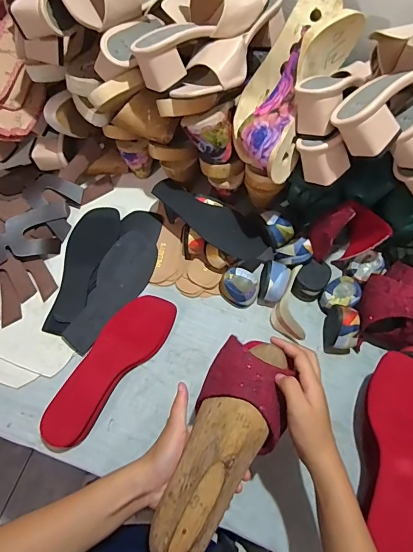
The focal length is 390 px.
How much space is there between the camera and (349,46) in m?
0.52

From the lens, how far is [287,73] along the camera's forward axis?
515 mm

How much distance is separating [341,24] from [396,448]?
1.730ft

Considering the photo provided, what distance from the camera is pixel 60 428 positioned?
1.704 feet

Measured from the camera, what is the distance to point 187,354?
0.60 meters

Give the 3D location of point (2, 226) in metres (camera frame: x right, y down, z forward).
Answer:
(-0.333, -0.082, 0.623)

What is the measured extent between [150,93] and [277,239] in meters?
0.29

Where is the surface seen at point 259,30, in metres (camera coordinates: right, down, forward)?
(0.079, -0.363, 0.555)

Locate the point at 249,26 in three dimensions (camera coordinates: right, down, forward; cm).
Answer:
(6.0, -34.8, 52.1)

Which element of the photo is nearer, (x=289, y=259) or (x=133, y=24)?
(x=133, y=24)

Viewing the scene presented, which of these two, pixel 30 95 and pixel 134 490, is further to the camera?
pixel 30 95

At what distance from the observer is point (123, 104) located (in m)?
0.56

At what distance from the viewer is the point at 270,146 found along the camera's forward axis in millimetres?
494

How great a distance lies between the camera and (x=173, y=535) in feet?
1.20

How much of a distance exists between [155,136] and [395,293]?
0.42m

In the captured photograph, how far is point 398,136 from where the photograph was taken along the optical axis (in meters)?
0.46

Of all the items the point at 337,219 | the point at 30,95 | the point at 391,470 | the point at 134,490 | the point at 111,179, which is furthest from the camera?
the point at 111,179

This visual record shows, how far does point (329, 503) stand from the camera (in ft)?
1.27

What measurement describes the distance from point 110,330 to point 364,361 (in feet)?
1.24

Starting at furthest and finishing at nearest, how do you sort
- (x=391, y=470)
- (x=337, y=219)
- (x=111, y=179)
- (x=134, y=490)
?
(x=111, y=179), (x=337, y=219), (x=391, y=470), (x=134, y=490)

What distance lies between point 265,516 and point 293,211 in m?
0.43

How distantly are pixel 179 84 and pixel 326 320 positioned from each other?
0.41 m

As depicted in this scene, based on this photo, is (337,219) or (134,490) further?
(337,219)
